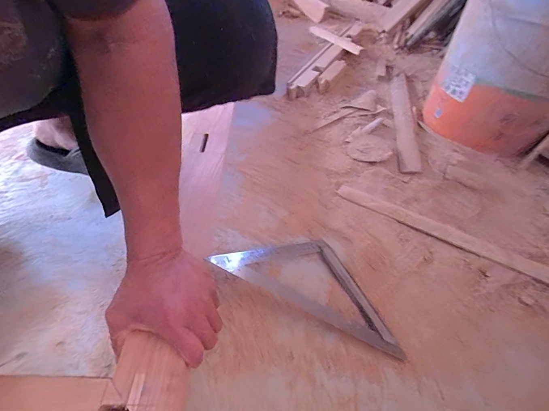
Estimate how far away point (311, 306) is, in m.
0.480
